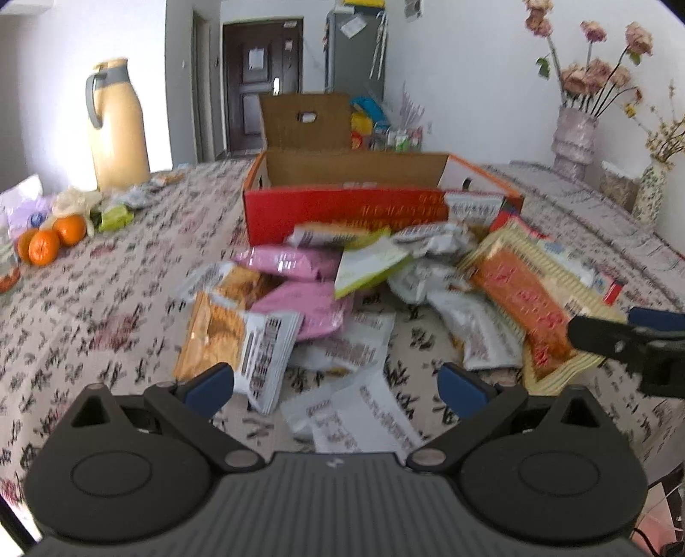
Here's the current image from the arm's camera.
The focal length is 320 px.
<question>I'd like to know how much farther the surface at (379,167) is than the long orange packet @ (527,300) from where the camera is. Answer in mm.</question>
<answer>295 millimeters</answer>
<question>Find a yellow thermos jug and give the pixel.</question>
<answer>(116,129)</answer>
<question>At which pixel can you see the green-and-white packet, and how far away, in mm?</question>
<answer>(368,266), 214 millimeters</answer>
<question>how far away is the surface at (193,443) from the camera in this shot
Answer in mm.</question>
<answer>61 millimeters</answer>
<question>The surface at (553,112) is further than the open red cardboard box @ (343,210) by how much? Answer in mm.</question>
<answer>485 millimeters</answer>
